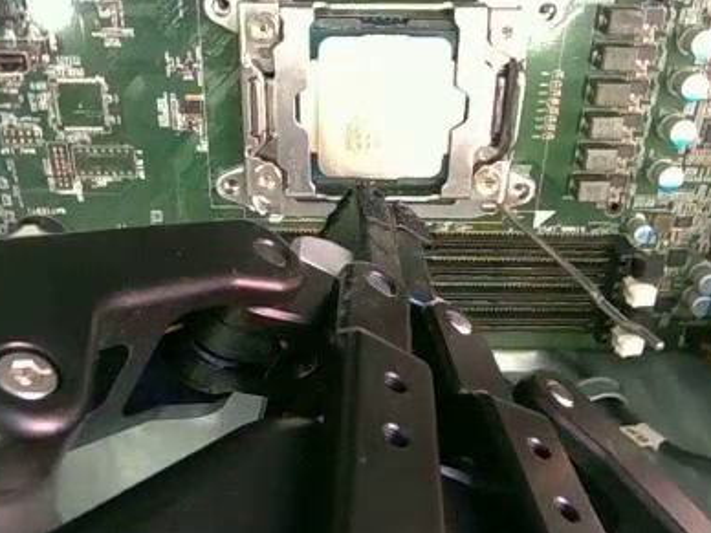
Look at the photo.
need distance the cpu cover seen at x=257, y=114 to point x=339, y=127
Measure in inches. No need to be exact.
roughly 1 in
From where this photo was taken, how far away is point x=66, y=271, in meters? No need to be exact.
roughly 0.08 m
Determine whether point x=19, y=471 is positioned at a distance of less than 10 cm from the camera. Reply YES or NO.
YES
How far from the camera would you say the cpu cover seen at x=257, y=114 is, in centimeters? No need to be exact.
roughly 22 cm
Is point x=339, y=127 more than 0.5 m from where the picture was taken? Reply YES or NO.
NO
